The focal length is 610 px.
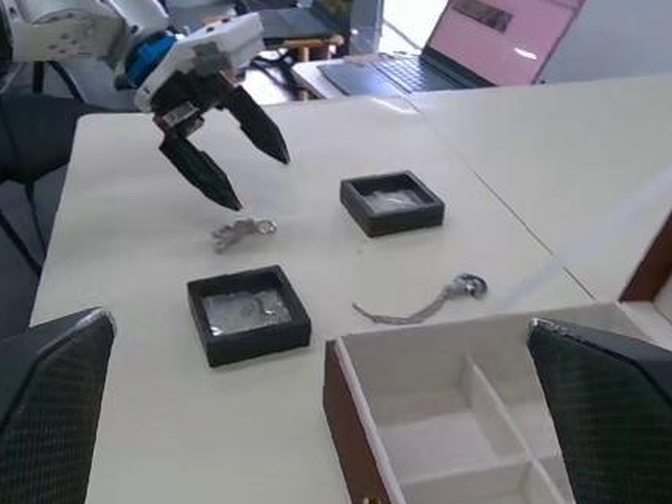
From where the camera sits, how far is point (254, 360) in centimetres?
38.1

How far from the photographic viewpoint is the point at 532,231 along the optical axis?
1.727 ft

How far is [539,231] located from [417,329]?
23.9 centimetres

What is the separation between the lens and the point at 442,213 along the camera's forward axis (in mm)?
518

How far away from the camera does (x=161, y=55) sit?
1.461 ft

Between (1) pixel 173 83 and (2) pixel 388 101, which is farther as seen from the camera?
(2) pixel 388 101

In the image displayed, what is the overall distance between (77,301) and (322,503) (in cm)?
23.0

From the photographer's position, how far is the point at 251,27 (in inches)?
17.16

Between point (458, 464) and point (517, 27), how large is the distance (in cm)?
99.8

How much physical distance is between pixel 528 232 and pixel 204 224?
269 mm

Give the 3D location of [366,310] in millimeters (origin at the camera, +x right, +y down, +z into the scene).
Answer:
(20, 41, 426)

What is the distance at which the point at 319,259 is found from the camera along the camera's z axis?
0.47 metres

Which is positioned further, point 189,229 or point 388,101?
point 388,101

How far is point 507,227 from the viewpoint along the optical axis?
20.75 inches

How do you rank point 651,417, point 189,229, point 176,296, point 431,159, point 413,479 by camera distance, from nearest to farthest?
point 651,417 < point 413,479 < point 176,296 < point 189,229 < point 431,159

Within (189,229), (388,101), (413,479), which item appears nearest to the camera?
(413,479)

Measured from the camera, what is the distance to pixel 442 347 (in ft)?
1.11

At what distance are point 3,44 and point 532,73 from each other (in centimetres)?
92.3

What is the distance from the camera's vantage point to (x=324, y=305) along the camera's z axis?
42.8cm

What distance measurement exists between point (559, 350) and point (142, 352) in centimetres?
32.7

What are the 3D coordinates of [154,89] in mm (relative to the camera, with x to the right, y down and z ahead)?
(-133, -118, 440)

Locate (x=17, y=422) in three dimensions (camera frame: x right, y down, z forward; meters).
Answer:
(-0.034, 0.018, 0.062)
